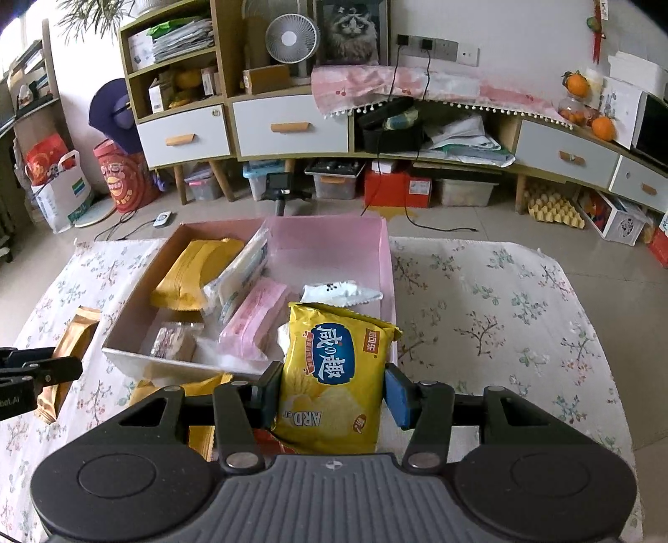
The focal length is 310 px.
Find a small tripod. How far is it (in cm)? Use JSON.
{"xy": [280, 196], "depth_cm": 92.0}
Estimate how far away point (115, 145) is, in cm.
91.6
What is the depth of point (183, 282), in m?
0.275
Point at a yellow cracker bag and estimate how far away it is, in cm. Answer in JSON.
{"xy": [334, 372], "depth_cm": 12.0}
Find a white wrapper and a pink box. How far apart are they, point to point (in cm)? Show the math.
White wrapper: pixel (340, 293), depth ≈ 23.6 cm
Pink box: pixel (386, 267), depth ≈ 28.9 cm
Offset across the image ≈ 5.0 cm
Depth offset = 28.9 − 23.6 = 5.3 cm
Distance = √(offset across the image² + depth offset²) = √(5.0² + 5.3²) = 7.3 cm
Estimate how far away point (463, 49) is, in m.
0.789
